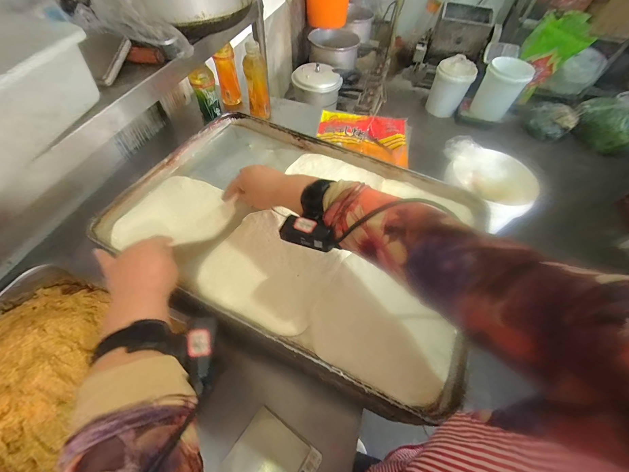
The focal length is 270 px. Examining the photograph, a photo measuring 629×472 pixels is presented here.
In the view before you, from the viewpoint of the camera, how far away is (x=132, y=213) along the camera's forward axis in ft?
1.592

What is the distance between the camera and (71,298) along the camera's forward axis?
425mm

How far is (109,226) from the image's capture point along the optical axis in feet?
1.514

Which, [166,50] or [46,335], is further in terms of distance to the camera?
[166,50]

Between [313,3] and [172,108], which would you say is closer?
[172,108]

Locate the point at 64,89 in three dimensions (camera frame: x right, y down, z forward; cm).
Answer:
(-33.5, -19.6, 36.2)

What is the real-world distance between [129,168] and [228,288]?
2.195ft

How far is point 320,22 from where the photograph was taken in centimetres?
187.4

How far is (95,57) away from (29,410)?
1.880 ft

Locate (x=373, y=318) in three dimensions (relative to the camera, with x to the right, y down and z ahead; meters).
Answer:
(0.088, 0.122, 0.404)

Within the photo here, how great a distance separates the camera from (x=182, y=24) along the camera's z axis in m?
0.536

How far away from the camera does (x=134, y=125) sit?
0.836 m

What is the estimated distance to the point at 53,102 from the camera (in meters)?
0.351

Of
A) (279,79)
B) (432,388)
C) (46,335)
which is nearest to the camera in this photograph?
(432,388)

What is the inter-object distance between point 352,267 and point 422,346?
0.494ft

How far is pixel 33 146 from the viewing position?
0.342m

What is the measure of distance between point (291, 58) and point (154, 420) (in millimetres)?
2057

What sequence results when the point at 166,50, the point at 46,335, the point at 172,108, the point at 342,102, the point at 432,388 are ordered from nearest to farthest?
the point at 432,388 → the point at 46,335 → the point at 166,50 → the point at 172,108 → the point at 342,102

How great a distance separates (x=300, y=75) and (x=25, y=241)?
137.1cm

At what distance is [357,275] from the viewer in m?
0.437

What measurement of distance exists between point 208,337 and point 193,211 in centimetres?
27.2

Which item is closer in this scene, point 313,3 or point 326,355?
point 326,355

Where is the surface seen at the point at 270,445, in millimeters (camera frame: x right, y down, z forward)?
(-69, 328, 424)
